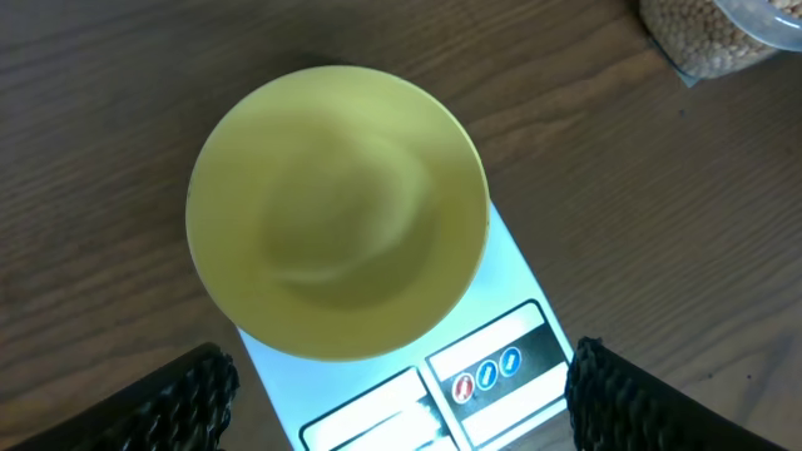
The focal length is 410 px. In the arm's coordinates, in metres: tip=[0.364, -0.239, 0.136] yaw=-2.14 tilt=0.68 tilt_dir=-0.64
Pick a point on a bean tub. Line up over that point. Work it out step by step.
Bean tub: pixel (714, 31)
Where the gripper would land: (392, 351)
Error right in the image ≈ 0.181 m
Error up in the image ≈ 0.172 m
Image right, in the arm's axes = (cos(yaw), sin(yaw)) = (cos(-2.14), sin(-2.14)) = (-0.539, -0.842)
Image up, in the arm's axes = (-sin(yaw), cos(yaw)) = (0.842, -0.539)
Move = error right * image right + error up * image up = 0.181 * (-0.539, -0.842) + 0.172 * (0.842, -0.539) = (0.047, -0.245) m
Goal = tip + move = (0.364, -0.239) + (0.047, -0.245) = (0.411, -0.484) m
Length of the move = sqrt(0.047^2 + (-0.245)^2) = 0.249 m
Lined up before the move (within 0.02 m)? 0.249 >= 0.02, so no
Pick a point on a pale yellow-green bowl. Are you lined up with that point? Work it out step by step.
Pale yellow-green bowl: pixel (336, 211)
Where the gripper would land: (392, 351)
Error right in the image ≈ -0.027 m
Error up in the image ≈ 0.062 m
Image right, in the arm's axes = (cos(yaw), sin(yaw)) = (cos(-2.14), sin(-2.14)) = (-0.539, -0.842)
Image up, in the arm's axes = (-sin(yaw), cos(yaw)) = (0.842, -0.539)
Move = error right * image right + error up * image up = -0.027 * (-0.539, -0.842) + 0.062 * (0.842, -0.539) = (0.067, -0.011) m
Goal = tip + move = (0.364, -0.239) + (0.067, -0.011) = (0.431, -0.250) m
Length of the move = sqrt(0.067^2 + (-0.011)^2) = 0.068 m
Lined up (within 0.02 m)? 0.068 >= 0.02, so no
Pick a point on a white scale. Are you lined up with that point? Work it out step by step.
White scale: pixel (501, 363)
Where the gripper would land: (392, 351)
Error right in the image ≈ 0.061 m
Error up in the image ≈ -0.011 m
Image right, in the arm's axes = (cos(yaw), sin(yaw)) = (cos(-2.14), sin(-2.14)) = (-0.539, -0.842)
Image up, in the arm's axes = (-sin(yaw), cos(yaw)) = (0.842, -0.539)
Move = error right * image right + error up * image up = 0.061 * (-0.539, -0.842) + (-0.011) * (0.842, -0.539) = (-0.042, -0.045) m
Goal = tip + move = (0.364, -0.239) + (-0.042, -0.045) = (0.322, -0.284) m
Length of the move = sqrt((-0.042)^2 + (-0.045)^2) = 0.062 m
Lined up (within 0.02 m)? 0.062 >= 0.02, so no
